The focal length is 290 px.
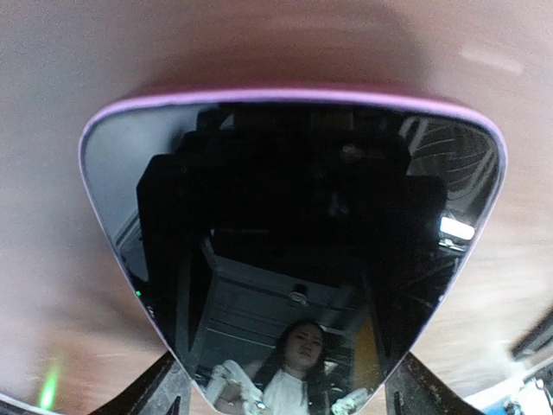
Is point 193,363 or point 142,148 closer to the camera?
point 142,148

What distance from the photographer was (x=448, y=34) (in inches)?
1.59

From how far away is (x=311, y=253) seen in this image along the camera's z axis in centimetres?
5.5

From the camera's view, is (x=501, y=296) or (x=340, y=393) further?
(x=501, y=296)

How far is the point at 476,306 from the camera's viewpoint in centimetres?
10.2

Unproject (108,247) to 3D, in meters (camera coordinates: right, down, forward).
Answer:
(-0.041, 0.007, 0.059)

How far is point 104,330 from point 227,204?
0.233 ft

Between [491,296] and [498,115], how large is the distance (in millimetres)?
85

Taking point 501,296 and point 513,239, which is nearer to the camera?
point 513,239

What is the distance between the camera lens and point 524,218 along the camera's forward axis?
0.240 feet

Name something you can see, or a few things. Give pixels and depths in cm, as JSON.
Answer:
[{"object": "lilac-rimmed phone", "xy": [294, 217], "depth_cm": 5.1}]

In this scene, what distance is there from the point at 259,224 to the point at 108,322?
0.07 meters

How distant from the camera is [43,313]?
0.07 meters

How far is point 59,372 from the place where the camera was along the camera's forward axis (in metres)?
0.10

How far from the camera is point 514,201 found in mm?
68

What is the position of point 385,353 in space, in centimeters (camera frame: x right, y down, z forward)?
(2.7, 3.7, 6.9)

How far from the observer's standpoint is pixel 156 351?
0.09 metres
